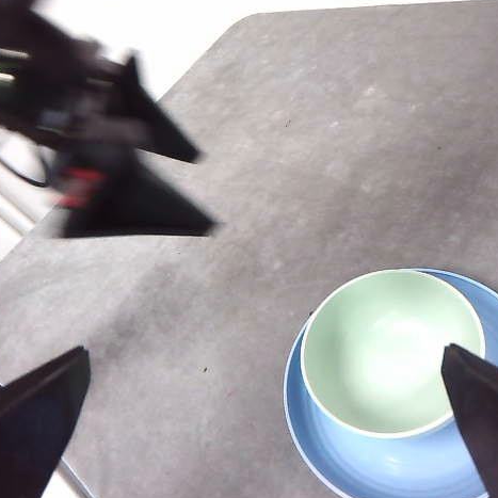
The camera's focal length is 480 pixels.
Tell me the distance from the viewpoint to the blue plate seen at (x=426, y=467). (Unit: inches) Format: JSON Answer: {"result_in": 13.7}
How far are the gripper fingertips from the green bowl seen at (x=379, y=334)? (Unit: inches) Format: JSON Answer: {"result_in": 12.4}
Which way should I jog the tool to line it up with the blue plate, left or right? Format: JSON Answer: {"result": "right"}
